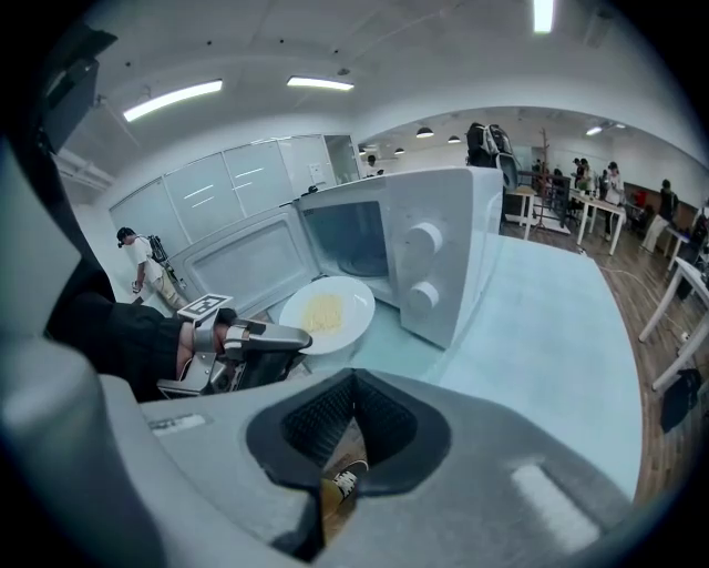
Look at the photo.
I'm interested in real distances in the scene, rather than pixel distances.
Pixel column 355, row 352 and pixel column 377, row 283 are 15 cm apart.
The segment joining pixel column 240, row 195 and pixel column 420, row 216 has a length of 337 cm.
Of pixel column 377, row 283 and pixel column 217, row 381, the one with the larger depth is pixel column 377, row 283.
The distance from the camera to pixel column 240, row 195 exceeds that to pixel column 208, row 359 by 220 cm.
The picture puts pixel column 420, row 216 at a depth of 16 cm.
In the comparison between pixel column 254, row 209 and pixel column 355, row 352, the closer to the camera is pixel column 355, row 352.
